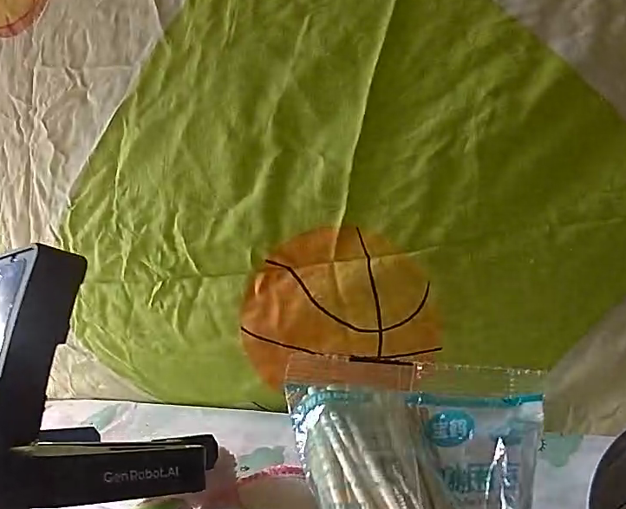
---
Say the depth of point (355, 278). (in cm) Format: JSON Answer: {"result_cm": 34.4}
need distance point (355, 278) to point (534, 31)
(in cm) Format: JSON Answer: {"result_cm": 19.0}
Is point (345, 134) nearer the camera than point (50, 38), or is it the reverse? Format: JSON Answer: {"result": "point (345, 134)"}
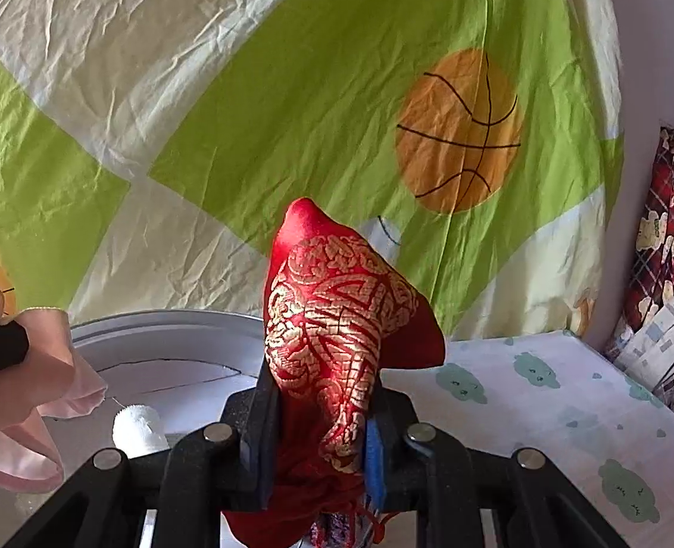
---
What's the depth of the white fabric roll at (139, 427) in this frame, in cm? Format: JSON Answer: {"result_cm": 18.9}
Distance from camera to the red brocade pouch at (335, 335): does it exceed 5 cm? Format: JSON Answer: {"result": true}
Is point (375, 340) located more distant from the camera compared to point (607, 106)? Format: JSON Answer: {"result": false}
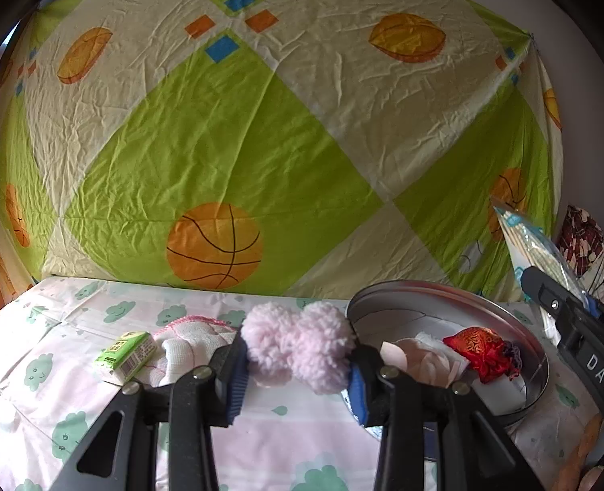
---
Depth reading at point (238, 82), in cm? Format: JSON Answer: {"result_cm": 26.4}
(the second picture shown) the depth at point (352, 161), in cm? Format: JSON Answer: {"result_cm": 31.7}
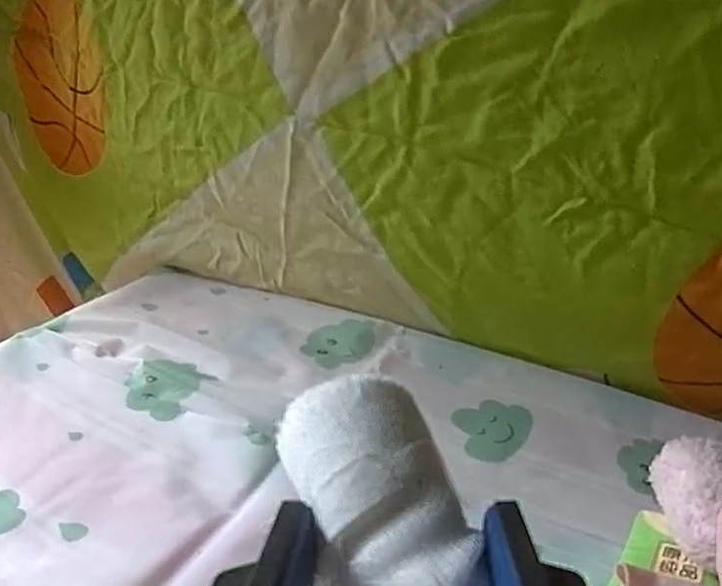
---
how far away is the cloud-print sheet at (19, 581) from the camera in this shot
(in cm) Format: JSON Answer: {"result_cm": 17.8}
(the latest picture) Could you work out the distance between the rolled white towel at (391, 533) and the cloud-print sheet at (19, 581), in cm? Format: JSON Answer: {"result_cm": 16.3}
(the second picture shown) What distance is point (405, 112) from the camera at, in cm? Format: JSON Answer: {"result_cm": 30.4}
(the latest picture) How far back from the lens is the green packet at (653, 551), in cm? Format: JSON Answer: {"result_cm": 19.7}
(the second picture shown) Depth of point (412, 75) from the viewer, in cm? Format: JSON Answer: {"result_cm": 29.4}
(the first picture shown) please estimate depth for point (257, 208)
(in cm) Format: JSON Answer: {"result_cm": 36.0}
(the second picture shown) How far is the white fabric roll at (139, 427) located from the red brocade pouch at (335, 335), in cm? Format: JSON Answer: {"result_cm": 17.2}
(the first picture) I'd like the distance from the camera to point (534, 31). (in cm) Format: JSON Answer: {"result_cm": 27.0}
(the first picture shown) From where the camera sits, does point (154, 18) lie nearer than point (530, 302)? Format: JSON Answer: {"result": false}
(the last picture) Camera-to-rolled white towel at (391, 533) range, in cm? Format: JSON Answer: {"result_cm": 10.6}
